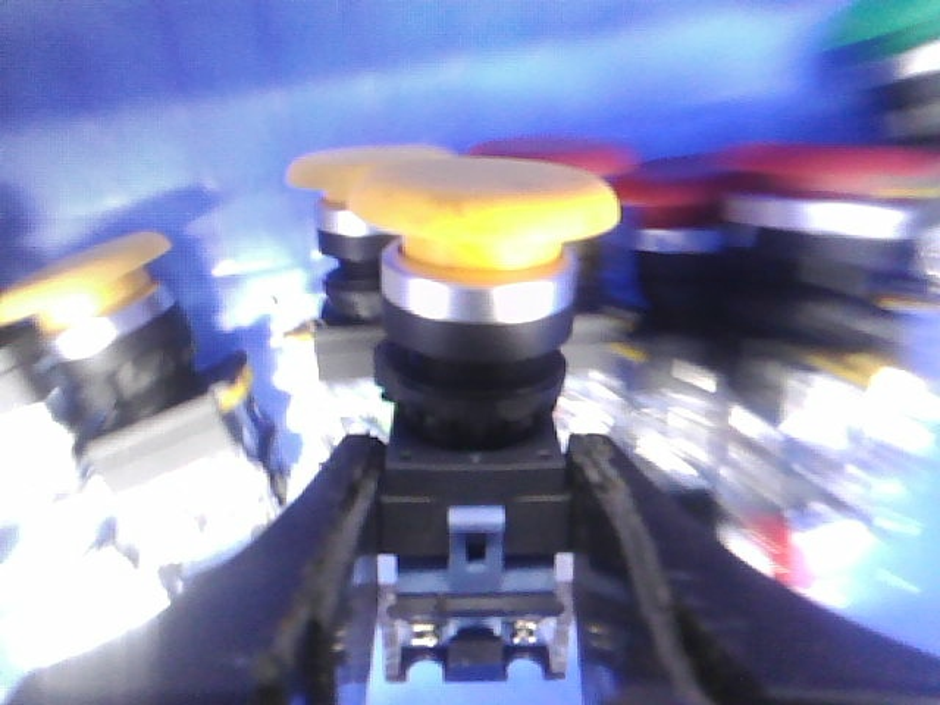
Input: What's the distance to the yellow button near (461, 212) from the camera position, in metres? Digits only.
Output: 0.097
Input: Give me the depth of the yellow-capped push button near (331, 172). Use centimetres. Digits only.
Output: 14.8
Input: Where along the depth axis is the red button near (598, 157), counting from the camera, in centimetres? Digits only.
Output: 15.8
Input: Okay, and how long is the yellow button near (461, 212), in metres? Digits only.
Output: 0.038
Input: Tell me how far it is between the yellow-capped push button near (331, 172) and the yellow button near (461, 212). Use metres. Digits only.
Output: 0.060
